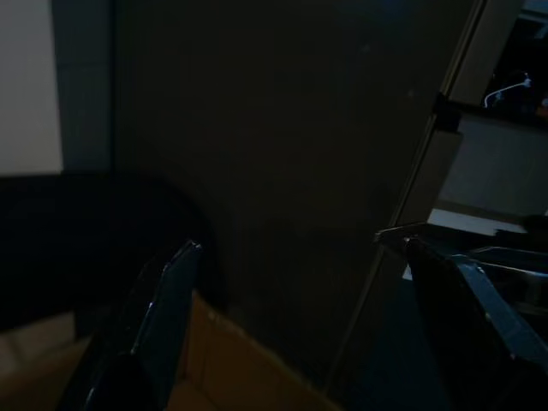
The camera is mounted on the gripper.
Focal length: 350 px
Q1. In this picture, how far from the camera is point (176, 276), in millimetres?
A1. About 89 mm from the camera.

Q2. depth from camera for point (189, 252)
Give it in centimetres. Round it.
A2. 10 cm.

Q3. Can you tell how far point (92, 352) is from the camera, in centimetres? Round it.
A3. Around 7 cm.

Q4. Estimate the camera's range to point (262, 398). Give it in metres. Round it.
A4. Somewhere near 0.48 m.

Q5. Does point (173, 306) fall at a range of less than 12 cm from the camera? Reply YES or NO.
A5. YES

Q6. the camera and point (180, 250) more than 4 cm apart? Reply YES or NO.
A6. YES

